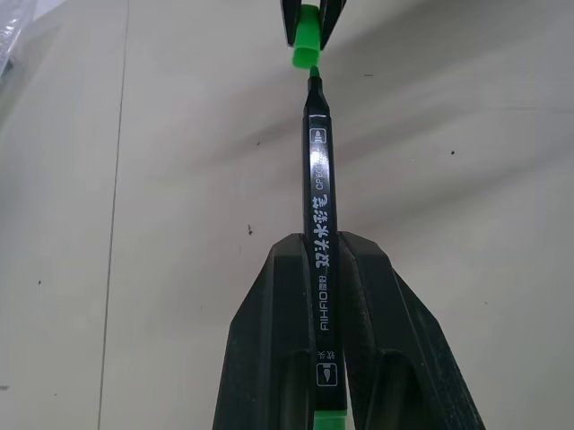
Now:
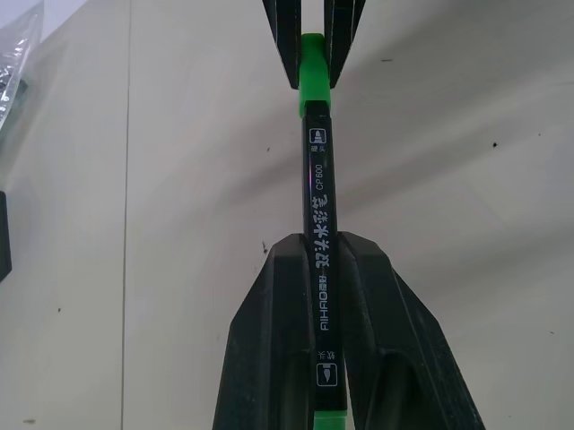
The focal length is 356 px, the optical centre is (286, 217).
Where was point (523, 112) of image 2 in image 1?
[481, 111]
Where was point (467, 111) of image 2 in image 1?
[435, 108]
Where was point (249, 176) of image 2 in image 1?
[236, 158]
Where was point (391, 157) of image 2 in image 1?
[367, 145]
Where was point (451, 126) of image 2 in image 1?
[420, 121]
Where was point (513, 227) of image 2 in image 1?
[468, 206]
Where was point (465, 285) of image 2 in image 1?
[425, 254]
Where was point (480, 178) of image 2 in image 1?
[443, 165]
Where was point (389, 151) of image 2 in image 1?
[366, 140]
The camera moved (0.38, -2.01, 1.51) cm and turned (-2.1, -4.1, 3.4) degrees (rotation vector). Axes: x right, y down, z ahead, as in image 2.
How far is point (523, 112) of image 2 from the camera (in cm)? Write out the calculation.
Same point in image 1: (481, 111)
Lens distortion: small
Corrected for the turn = (481, 111) rotated by (2.1, 4.1, -3.4) degrees = (511, 79)
Parallax in y = 79 - 112 = -33 px
Pixels from centre = 79 - 217 = -138 px
Depth = (focal length * move down - pixels from centre * move ahead) / parallax = (356 * (-2.01) - (-138) * 1.51) / (-33) = (-715.56 - (-208.38)) / (-33) = -507.18 / (-33) = 15.4 cm
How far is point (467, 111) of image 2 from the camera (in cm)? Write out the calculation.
Same point in image 1: (435, 108)
Lens distortion: small
Corrected for the turn = (435, 108) rotated by (2.1, 4.1, -3.4) degrees = (461, 80)
Parallax in y = 80 - 111 = -31 px
Pixels from centre = 80 - 217 = -137 px
Depth = (focal length * move down - pixels from centre * move ahead) / parallax = (356 * (-2.01) - (-137) * 1.51) / (-31) = (-715.56 - (-206.87)) / (-31) = -508.69 / (-31) = 16.4 cm
